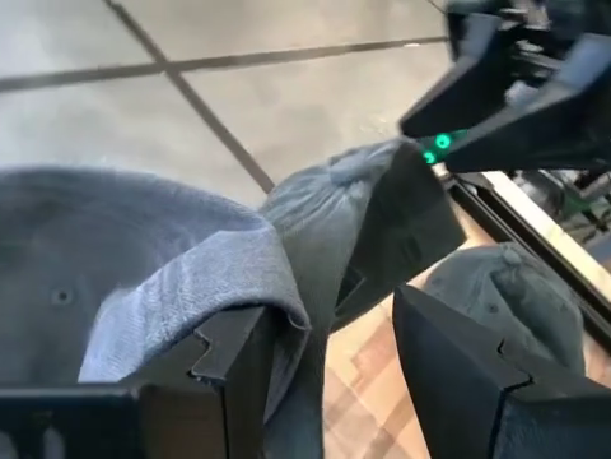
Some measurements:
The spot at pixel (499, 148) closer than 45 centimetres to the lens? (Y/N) Y
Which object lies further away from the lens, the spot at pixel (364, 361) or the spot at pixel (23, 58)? the spot at pixel (23, 58)
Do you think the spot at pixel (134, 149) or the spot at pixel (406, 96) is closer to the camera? the spot at pixel (134, 149)
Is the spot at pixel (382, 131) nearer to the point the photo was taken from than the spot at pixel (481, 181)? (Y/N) N
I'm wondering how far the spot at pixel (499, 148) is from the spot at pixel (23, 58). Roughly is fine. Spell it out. one hundred eighty-seven centimetres
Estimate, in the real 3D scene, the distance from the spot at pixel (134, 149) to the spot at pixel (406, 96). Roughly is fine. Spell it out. one hundred eighty-seven centimetres
